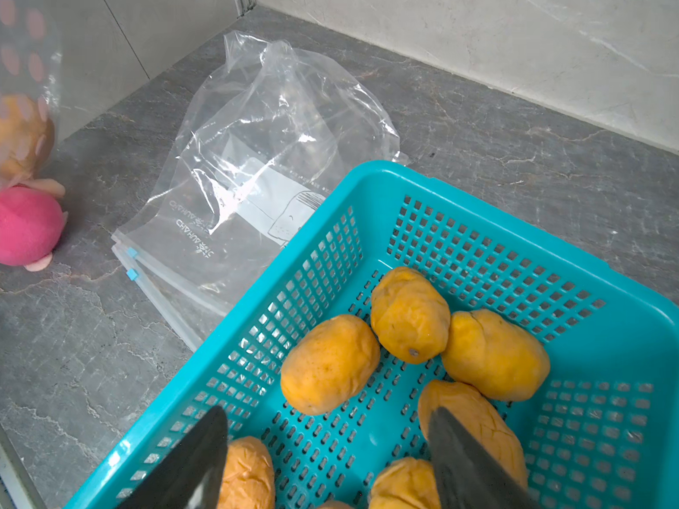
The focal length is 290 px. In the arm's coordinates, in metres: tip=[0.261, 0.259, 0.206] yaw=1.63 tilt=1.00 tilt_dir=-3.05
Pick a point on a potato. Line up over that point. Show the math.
Potato: pixel (331, 363)
Going straight down, the gripper lands at: (344, 431)
Offset right in the image ≈ -0.009 m
Offset up in the image ≈ 0.043 m
Image right, in the arm's axes = (cos(yaw), sin(yaw)) = (cos(1.63), sin(1.63)) = (-0.059, 0.998)
Image up, in the arm's axes = (-sin(yaw), cos(yaw)) = (-0.998, -0.059)
Move = offset right × image right + offset up × image up = -0.009 × (-0.059, 0.998) + 0.043 × (-0.998, -0.059) = (-0.042, -0.012) m
Target = tip + move = (0.261, 0.259) + (-0.042, -0.012) = (0.219, 0.247) m
Length of the move = √((-0.042)² + (-0.012)²) = 0.044 m
Lined up already (within 0.02 m)? 0.044 ≥ 0.02, so no
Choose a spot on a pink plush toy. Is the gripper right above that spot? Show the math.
Pink plush toy: pixel (11, 225)
Going straight down, the gripper lands at: (344, 431)
Offset right in the image ≈ -0.378 m
Offset up in the image ≈ 0.187 m
Image right, in the arm's axes = (cos(yaw), sin(yaw)) = (cos(1.63), sin(1.63)) = (-0.059, 0.998)
Image up, in the arm's axes = (-sin(yaw), cos(yaw)) = (-0.998, -0.059)
Move = offset right × image right + offset up × image up = -0.378 × (-0.059, 0.998) + 0.187 × (-0.998, -0.059) = (-0.164, -0.388) m
Target = tip + move = (0.261, 0.259) + (-0.164, -0.388) = (0.097, -0.129) m
Length of the move = √((-0.164)² + (-0.388)²) = 0.421 m
Lined up (within 0.02 m)? 0.421 ≥ 0.02, so no
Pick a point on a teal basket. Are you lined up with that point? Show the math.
Teal basket: pixel (610, 424)
Going straight down, the gripper lands at: (344, 431)
Offset right in the image ≈ 0.177 m
Offset up in the image ≈ 0.005 m
Image right, in the arm's axes = (cos(yaw), sin(yaw)) = (cos(1.63), sin(1.63)) = (-0.059, 0.998)
Image up, in the arm's axes = (-sin(yaw), cos(yaw)) = (-0.998, -0.059)
Move = offset right × image right + offset up × image up = 0.177 × (-0.059, 0.998) + 0.005 × (-0.998, -0.059) = (-0.015, 0.176) m
Target = tip + move = (0.261, 0.259) + (-0.015, 0.176) = (0.246, 0.435) m
Length of the move = √((-0.015)² + 0.176²) = 0.177 m
Lined up (within 0.02 m)? 0.177 ≥ 0.02, so no
